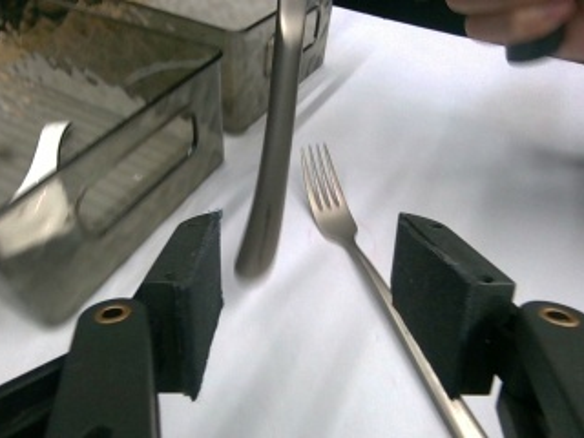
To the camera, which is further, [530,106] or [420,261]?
[530,106]

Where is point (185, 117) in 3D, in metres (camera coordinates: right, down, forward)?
(-0.057, -0.054, 0.209)

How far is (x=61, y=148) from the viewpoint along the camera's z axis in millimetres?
263

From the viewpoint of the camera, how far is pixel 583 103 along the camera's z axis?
366mm

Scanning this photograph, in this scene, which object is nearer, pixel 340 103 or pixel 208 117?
pixel 208 117

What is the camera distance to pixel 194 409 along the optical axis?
0.541ft

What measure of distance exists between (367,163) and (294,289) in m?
0.120

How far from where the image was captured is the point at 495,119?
0.337 metres

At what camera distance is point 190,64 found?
0.233 metres

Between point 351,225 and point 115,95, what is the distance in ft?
0.652

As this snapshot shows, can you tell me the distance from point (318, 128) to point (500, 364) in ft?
0.829

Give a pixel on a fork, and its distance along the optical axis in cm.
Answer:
(334, 207), 24.9 cm

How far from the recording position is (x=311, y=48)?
335mm

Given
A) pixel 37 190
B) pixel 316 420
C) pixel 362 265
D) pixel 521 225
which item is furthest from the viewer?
pixel 521 225

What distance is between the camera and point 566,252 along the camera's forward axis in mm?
245

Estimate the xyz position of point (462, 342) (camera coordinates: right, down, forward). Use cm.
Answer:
(3.2, 2.3, 7.5)

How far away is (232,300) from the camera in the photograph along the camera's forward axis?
0.201 m

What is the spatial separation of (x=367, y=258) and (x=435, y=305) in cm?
14.1
